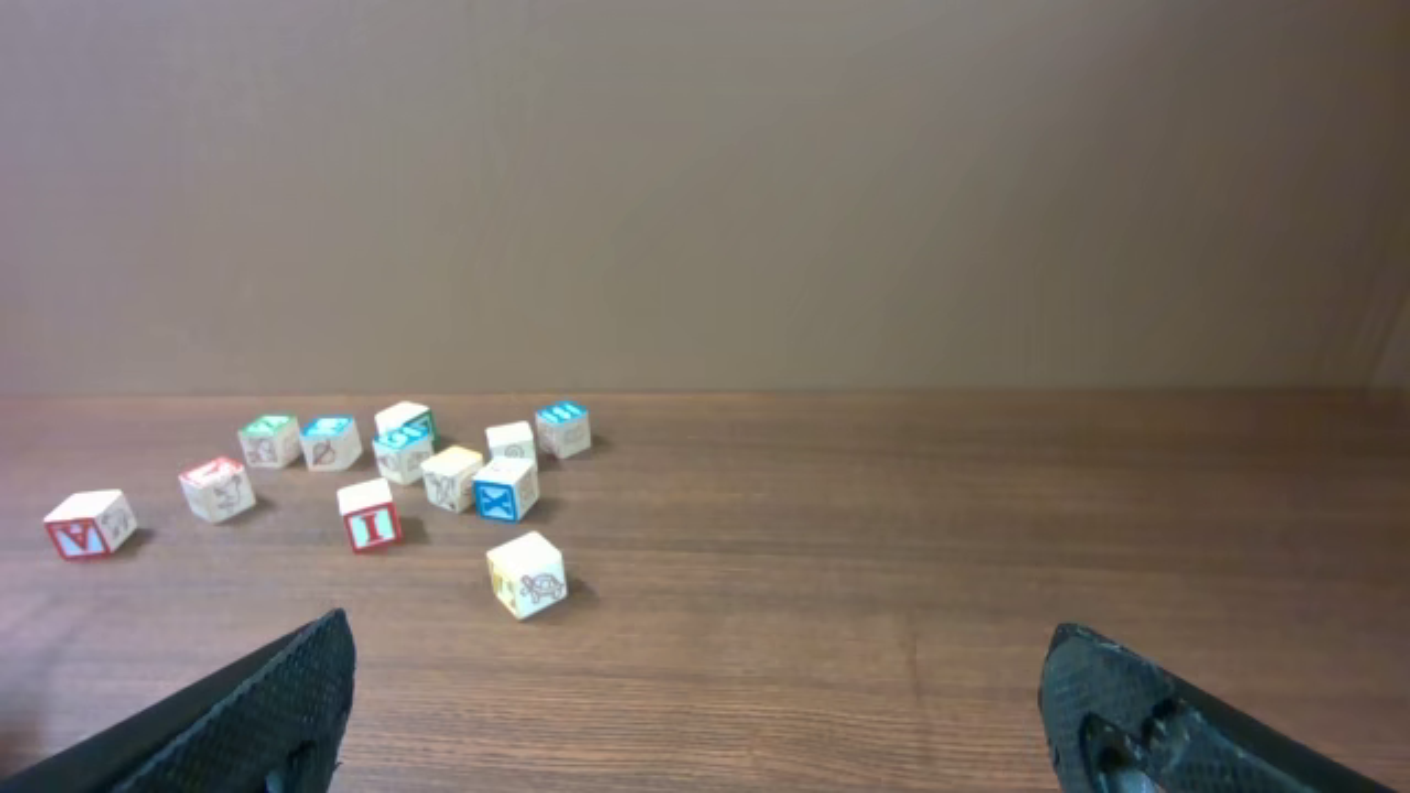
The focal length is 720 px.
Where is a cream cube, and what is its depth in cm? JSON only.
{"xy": [452, 465], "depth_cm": 47.2}
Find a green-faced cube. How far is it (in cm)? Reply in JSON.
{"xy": [272, 448], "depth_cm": 53.3}
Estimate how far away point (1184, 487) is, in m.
0.471
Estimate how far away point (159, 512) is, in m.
0.487
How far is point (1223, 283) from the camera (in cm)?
58.4
